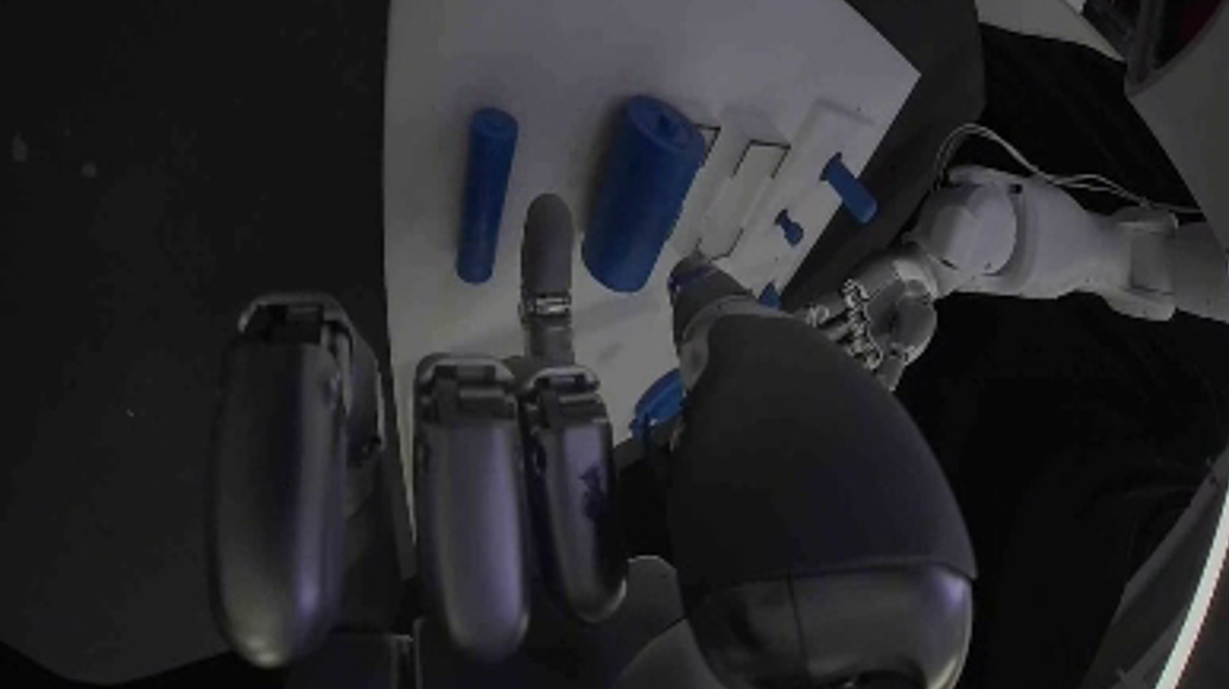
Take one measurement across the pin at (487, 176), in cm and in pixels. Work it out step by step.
Real size ≈ 4.5 cm
Opposite edges: (477, 284), (494, 111)
Apparent size = √((494 - 477)² + (284 - 111)²) = 174 px
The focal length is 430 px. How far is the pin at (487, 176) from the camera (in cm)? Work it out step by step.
Distance from the camera = focal length · real size / apparent size = 430 · 4.5 / 174 = 11.1 cm
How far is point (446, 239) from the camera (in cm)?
13.1
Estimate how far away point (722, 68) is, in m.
0.152
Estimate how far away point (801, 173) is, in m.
0.241
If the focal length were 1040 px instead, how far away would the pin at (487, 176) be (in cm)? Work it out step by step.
Distance from the camera = focal length · real size / apparent size = 1040 · 4.5 / 174 = 26.9 cm
